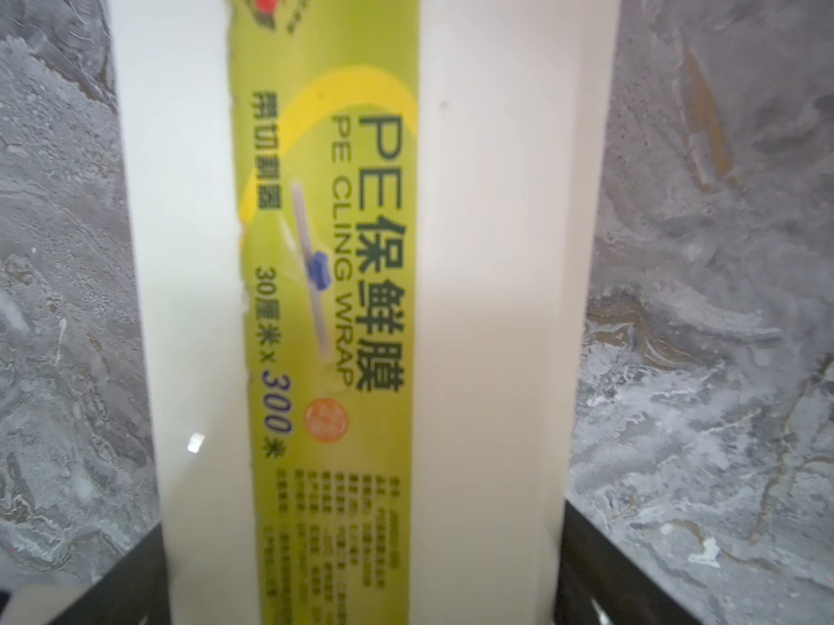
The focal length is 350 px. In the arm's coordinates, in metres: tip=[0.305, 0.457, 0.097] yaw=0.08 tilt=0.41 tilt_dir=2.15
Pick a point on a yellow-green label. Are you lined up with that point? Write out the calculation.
Yellow-green label: at (323, 74)
Spot straight below the gripper: (377, 507)
Error right in the image ≈ -0.003 m
Error up in the image ≈ 0.089 m
Image right, in the arm's axes = (cos(yaw), sin(yaw)) = (cos(0.08), sin(0.08)) = (0.997, 0.080)
Image up, in the arm's axes = (-sin(yaw), cos(yaw)) = (-0.080, 0.997)
Move = error right × image right + error up × image up = -0.003 × (0.997, 0.080) + 0.089 × (-0.080, 0.997) = (-0.010, 0.088) m
Target = tip + move = (0.305, 0.457) + (-0.010, 0.088) = (0.295, 0.545) m
Distance to move = √((-0.010)² + 0.088²) = 0.089 m
Lined up (within 0.02 m)? 0.089 ≥ 0.02, so no
